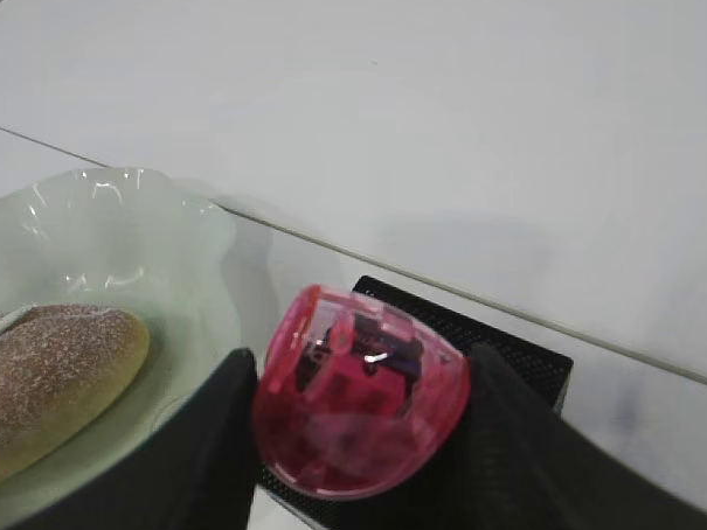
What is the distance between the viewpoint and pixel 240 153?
16.15 inches

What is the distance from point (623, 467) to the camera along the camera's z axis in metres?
0.076

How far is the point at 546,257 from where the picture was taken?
308mm

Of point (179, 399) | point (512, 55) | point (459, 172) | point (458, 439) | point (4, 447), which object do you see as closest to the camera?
point (458, 439)

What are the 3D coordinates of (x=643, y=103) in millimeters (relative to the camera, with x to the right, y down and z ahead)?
(182, -102, 357)

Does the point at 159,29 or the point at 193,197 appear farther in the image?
the point at 159,29

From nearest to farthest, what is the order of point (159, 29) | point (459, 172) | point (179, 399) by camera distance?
point (179, 399), point (459, 172), point (159, 29)

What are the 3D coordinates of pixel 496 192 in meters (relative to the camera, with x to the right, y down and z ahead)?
(0.085, -0.044, 0.340)

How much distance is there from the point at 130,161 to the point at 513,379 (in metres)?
0.394

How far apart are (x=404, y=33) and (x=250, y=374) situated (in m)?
0.402

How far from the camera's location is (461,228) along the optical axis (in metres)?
0.331

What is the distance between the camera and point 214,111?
44.3 centimetres

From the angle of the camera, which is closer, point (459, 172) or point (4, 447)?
point (4, 447)

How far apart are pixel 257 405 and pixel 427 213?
0.251 m

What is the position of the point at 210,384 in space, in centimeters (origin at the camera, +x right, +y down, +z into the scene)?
(-2.4, 2.0, 9.9)

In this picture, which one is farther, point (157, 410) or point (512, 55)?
point (512, 55)

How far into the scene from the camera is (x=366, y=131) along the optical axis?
394 millimetres

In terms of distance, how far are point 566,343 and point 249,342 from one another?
0.164m

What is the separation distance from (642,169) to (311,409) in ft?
0.955

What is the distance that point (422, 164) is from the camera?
366 millimetres

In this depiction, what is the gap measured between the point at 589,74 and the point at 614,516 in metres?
0.376

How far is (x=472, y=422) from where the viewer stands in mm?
102

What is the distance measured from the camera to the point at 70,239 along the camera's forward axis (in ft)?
1.163
